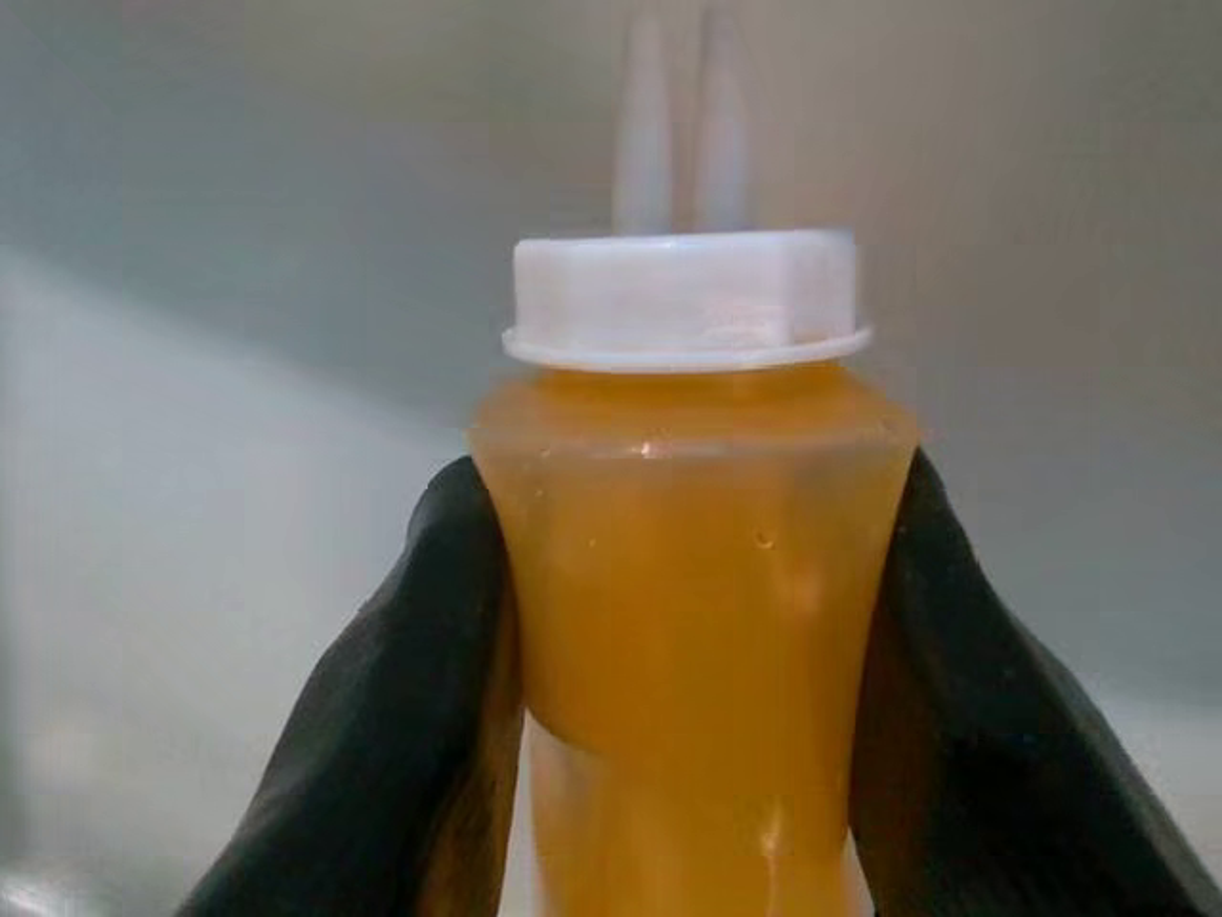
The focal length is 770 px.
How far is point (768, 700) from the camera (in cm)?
6.7
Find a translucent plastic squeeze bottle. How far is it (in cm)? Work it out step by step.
Position in the image: (694, 476)
Edge pixels: (480, 466), (907, 466)
Size in the image = 907 - 480 = 427 px
Real size: about 4.0 cm
Depth = focal length * real size / size in the image = 770 * 4.0 / 427 = 7.2 cm
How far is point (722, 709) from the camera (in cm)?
6.7
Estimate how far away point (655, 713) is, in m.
0.068
